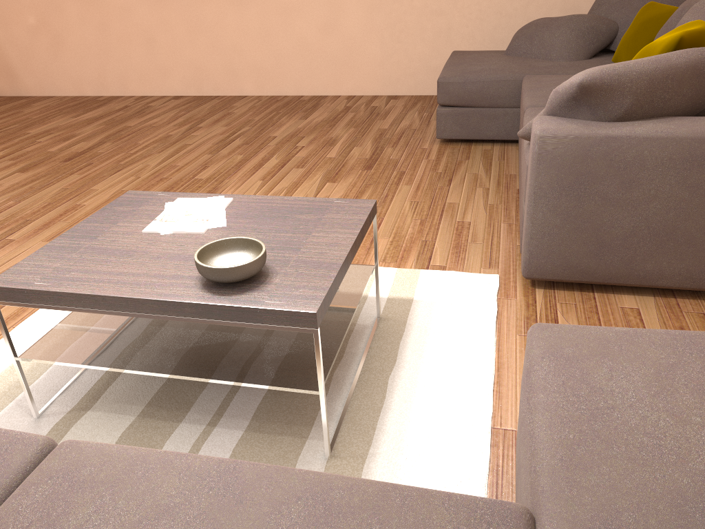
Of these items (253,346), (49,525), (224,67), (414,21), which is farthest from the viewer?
(224,67)

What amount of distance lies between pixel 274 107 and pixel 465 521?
5.87 m

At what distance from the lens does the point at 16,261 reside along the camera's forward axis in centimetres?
341

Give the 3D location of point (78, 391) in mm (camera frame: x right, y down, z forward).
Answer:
(-1048, 485, 2332)

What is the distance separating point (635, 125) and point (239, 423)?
1932mm

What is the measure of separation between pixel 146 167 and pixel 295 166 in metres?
1.21

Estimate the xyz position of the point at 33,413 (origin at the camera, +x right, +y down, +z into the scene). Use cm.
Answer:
(-114, 53, 219)

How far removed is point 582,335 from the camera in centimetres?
157

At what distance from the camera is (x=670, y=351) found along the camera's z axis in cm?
145

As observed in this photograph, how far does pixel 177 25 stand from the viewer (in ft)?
22.6

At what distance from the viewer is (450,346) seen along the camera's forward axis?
2.46 metres

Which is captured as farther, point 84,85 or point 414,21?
point 84,85

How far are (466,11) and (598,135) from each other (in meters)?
4.22

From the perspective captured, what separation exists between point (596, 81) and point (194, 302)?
5.75ft

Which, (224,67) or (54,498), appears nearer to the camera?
(54,498)

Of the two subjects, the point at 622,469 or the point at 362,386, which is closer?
the point at 622,469

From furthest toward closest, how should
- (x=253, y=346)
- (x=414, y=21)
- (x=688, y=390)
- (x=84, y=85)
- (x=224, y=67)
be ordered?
(x=84, y=85)
(x=224, y=67)
(x=414, y=21)
(x=253, y=346)
(x=688, y=390)

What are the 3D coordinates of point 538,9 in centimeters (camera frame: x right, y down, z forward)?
(182, -250, 597)

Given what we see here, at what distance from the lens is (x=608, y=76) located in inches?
94.3

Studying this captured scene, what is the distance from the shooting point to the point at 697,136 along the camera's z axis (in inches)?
92.9

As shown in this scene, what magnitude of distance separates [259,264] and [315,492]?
2.82 feet

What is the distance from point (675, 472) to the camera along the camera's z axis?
3.63 ft

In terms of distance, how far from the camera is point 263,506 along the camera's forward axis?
1.10 meters
